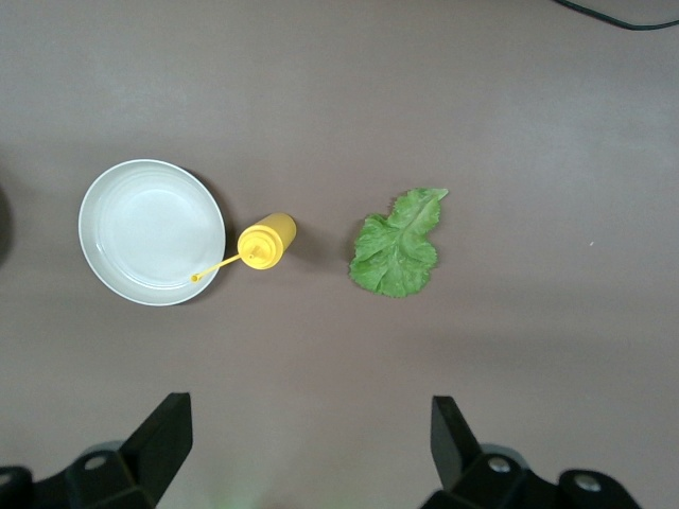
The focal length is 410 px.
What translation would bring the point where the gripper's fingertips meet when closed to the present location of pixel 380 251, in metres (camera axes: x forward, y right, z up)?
(0.397, 0.063, 0.066)

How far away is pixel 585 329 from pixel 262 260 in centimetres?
47.8

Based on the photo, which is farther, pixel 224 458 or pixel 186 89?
pixel 224 458

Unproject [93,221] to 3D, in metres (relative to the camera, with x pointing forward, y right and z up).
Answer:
(0.552, -0.336, 0.048)

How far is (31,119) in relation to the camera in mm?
544

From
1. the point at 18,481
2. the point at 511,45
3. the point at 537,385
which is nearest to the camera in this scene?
the point at 18,481

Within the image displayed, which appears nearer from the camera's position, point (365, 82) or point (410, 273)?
point (365, 82)

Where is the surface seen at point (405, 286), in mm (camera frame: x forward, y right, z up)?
(576, 89, -42)

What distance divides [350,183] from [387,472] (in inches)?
17.82

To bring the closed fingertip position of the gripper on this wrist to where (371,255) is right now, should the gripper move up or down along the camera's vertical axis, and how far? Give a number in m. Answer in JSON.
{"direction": "up", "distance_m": 0.062}

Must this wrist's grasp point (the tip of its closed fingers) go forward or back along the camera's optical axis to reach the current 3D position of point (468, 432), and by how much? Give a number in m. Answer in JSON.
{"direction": "back", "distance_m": 0.042}

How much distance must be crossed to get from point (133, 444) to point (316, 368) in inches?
20.05

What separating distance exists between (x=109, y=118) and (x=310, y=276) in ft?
1.121

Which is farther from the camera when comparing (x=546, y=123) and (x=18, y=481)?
(x=546, y=123)

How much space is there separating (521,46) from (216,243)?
18.63 inches

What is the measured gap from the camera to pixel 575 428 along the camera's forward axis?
24.60 inches

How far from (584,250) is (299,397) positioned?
1.516 ft

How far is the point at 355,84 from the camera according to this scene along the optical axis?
52.9cm

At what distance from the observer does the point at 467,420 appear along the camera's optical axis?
62.4 centimetres

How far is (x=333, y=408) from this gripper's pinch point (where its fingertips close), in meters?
0.491

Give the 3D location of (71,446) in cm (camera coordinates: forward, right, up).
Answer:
(64.3, -42.8, -30.2)

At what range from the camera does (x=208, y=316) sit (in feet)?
1.959

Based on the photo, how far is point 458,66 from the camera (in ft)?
1.717

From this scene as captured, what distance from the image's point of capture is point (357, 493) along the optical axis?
65.3 cm

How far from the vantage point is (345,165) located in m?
0.552

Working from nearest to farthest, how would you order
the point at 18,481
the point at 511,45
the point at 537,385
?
the point at 18,481
the point at 511,45
the point at 537,385

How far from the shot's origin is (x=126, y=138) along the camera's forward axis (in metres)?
0.547
